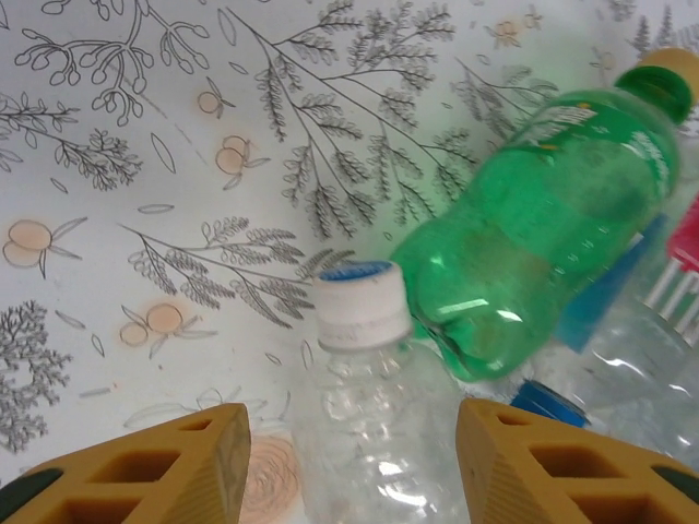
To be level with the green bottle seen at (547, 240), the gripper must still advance 6 cm.
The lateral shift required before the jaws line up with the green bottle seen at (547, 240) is 6 cm to the right.
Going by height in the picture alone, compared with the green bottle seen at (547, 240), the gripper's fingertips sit lower.
